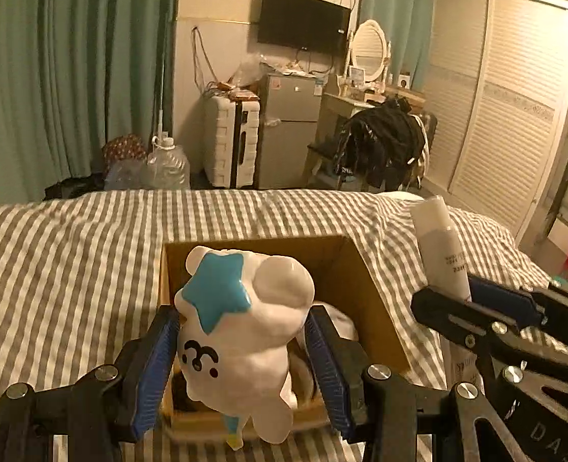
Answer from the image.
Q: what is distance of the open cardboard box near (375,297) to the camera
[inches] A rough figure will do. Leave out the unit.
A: 12
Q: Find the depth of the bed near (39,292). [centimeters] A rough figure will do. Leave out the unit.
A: 26
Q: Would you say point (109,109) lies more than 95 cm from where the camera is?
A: yes
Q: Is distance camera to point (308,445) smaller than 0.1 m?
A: no
